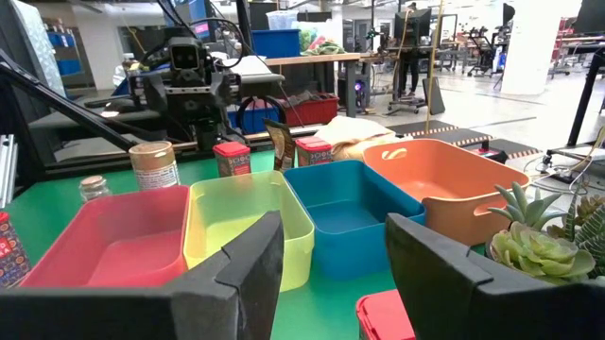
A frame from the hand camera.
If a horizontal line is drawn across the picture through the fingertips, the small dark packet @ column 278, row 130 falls above it.
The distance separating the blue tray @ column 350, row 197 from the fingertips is 15 inches.
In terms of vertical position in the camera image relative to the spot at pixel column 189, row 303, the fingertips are further up.
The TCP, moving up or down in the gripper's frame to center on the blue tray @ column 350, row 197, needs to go 6 inches down.
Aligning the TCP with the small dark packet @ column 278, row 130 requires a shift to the left.
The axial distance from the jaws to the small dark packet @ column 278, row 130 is 17 inches.
